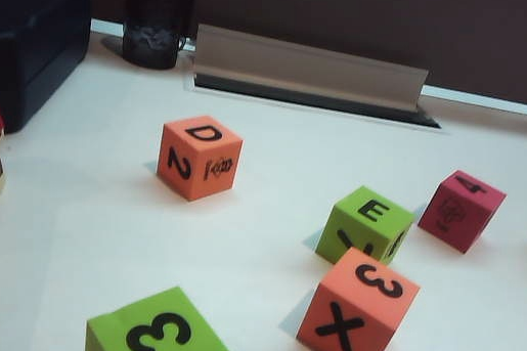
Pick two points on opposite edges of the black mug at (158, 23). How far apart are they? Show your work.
Real span ≈ 8.3 cm
Edges: (126, 19), (187, 27)
Span in pixels = √((187 − 126)² + (27 − 19)²) = 62 px
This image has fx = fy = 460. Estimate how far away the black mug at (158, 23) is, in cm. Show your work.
Distance = focal length × real span / span in pixels = 460 × 8.3 / 62 = 61.6 cm
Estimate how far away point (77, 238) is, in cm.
33.6
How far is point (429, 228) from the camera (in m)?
0.453
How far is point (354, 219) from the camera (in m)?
0.354
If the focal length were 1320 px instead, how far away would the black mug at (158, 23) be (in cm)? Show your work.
Distance = focal length × real span / span in pixels = 1320 × 8.3 / 62 = 176.7 cm
